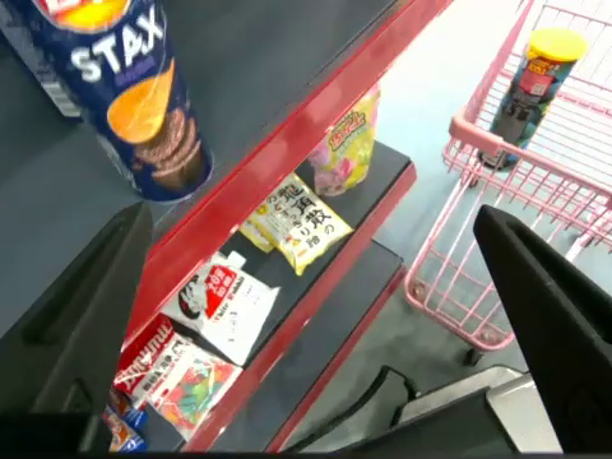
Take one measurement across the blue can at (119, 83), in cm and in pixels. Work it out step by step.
Physical size ≈ 6.1 cm
Edges: (80, 110), (170, 50)
Size in pixels = √((170 - 80)² + (110 - 50)²) = 108 px
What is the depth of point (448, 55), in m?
1.620
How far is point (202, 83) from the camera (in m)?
0.367
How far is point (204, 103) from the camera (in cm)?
35.3
